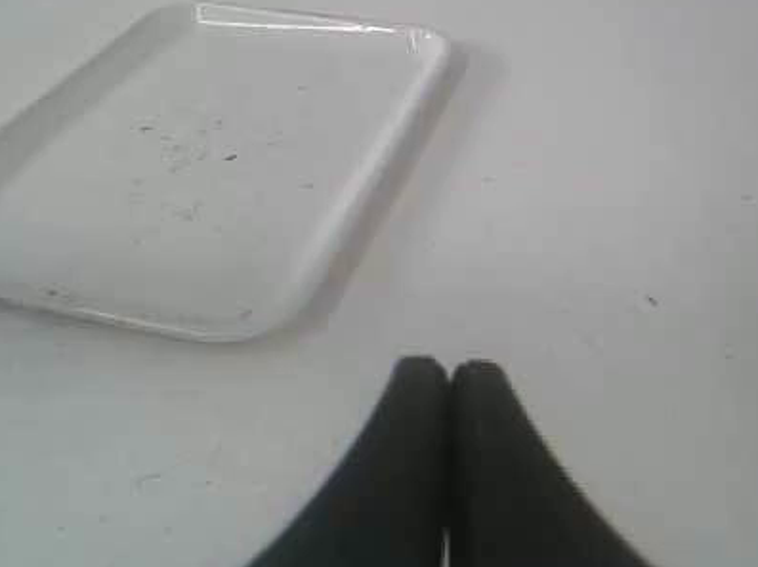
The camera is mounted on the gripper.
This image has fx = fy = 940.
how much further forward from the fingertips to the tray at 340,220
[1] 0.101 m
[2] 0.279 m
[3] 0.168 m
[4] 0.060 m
2
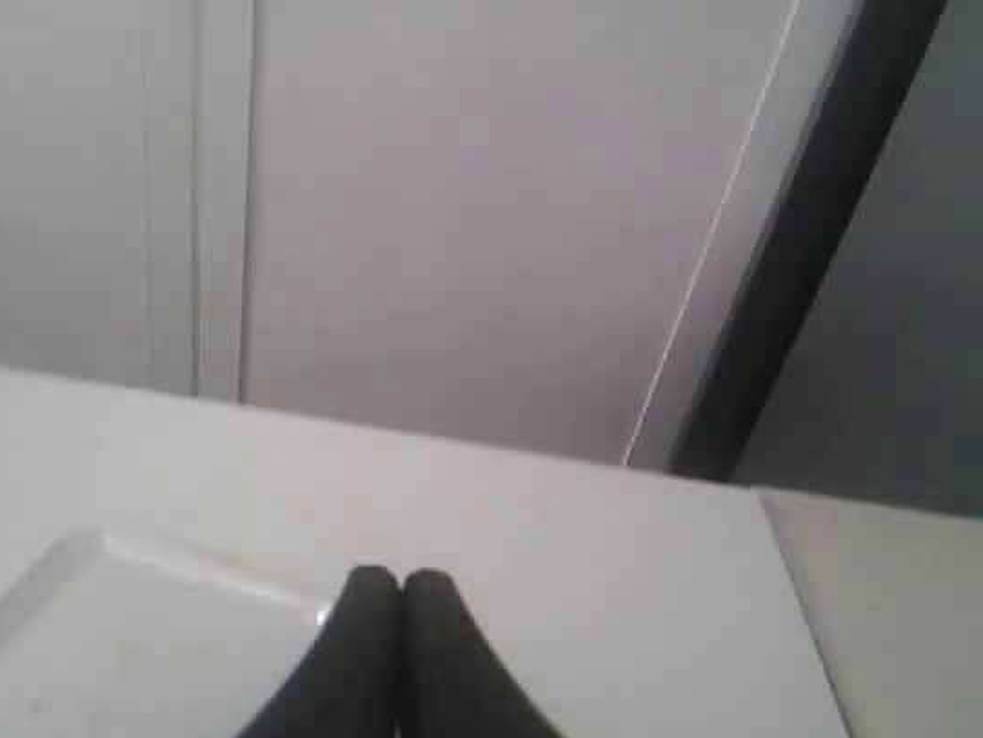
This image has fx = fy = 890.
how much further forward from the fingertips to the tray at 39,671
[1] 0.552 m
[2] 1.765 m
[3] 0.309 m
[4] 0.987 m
3
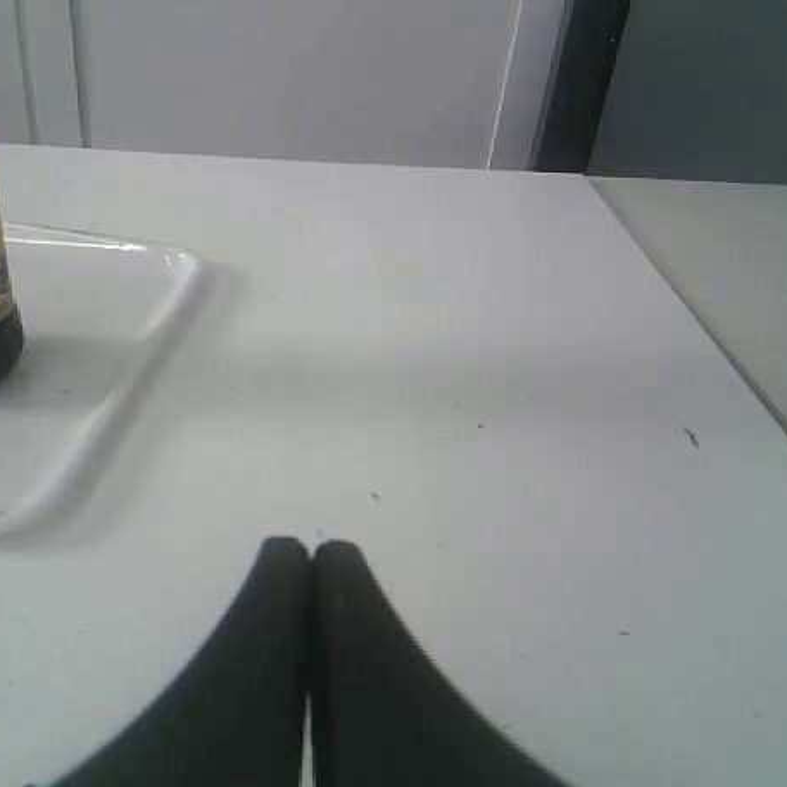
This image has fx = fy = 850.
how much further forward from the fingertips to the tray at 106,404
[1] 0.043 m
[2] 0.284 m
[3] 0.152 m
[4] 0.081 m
2
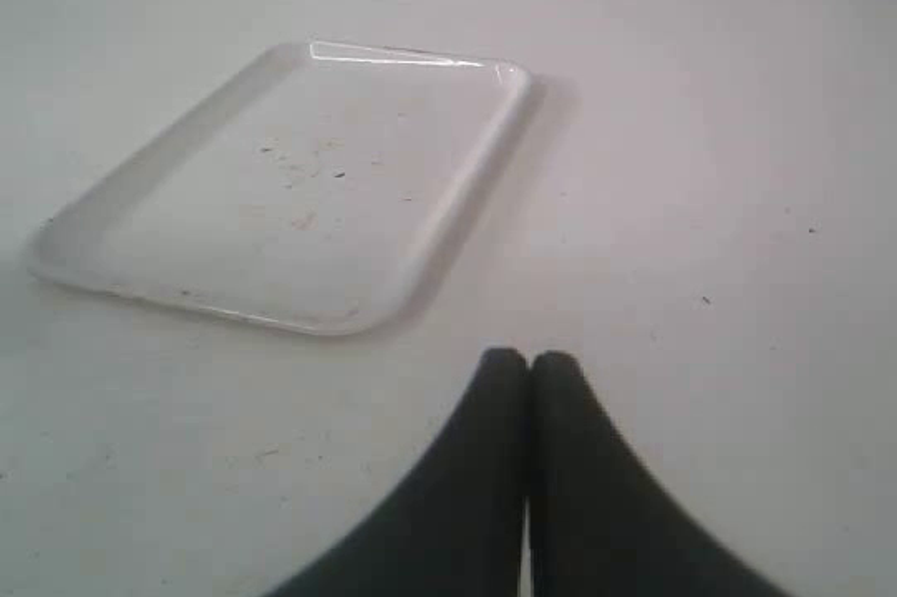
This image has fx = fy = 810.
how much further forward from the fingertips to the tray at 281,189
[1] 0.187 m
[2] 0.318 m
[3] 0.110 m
2
